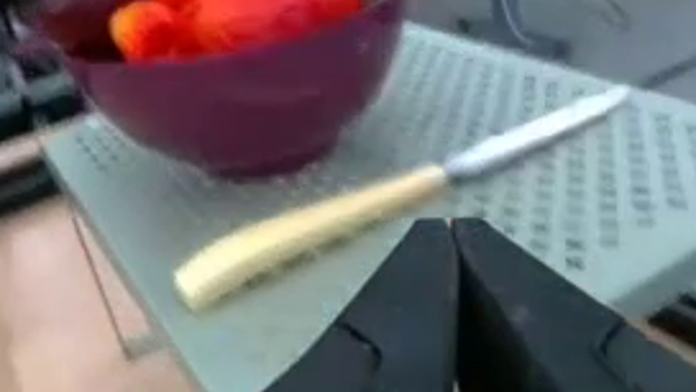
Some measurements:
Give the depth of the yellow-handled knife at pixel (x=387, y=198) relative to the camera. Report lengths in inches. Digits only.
12.2

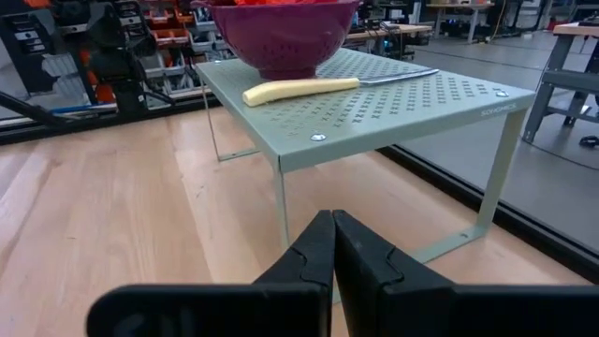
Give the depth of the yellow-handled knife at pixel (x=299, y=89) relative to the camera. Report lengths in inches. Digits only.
10.0

